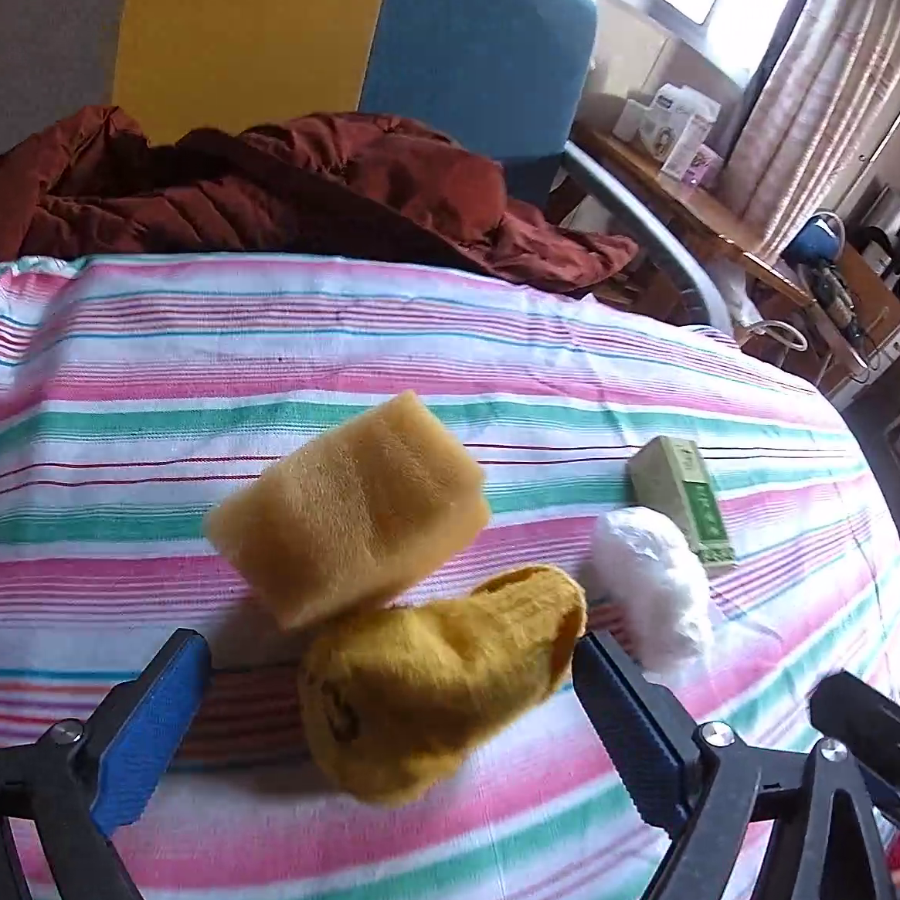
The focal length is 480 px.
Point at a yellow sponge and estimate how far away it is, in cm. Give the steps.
Pixel: (355, 516)
Opposite edges: (251, 587), (459, 443)
Apparent size = sqrt((459 - 251)^2 + (587 - 443)^2) = 253 px
Real size: about 6.1 cm
Distance from the camera = focal length * real size / apparent size = 480 * 6.1 / 253 = 11.6 cm
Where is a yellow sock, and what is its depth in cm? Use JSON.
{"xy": [399, 691], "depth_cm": 9.9}
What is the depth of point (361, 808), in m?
0.126
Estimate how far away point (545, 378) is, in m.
0.249
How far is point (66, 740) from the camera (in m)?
0.063
